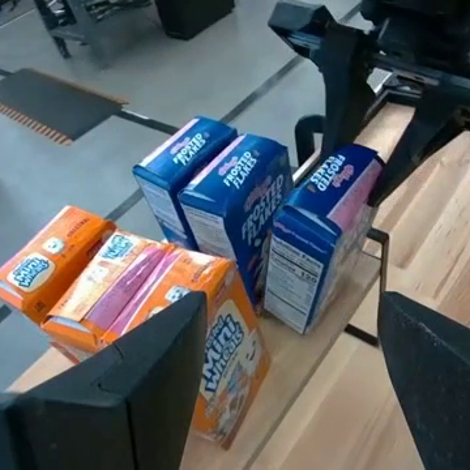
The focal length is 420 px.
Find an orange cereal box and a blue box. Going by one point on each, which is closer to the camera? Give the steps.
Orange cereal box: pixel (188, 272), depth ~ 22.2 cm
Blue box: pixel (166, 170), depth ~ 28.9 cm
Compare the depths: 22.2 < 28.9
Answer: orange cereal box
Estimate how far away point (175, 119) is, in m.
2.596
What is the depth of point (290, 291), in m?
0.280
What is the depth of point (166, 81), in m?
2.966
